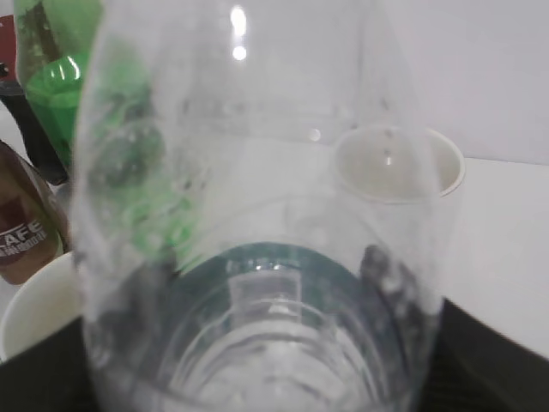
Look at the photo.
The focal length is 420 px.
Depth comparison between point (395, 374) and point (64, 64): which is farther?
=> Point (64, 64)
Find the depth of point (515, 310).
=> ~10.6 inches
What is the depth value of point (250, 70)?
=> ~13.5 inches
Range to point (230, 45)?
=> ~13.3 inches
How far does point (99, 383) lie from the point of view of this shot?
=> ~2.8 inches
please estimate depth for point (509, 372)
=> ~2.4 inches
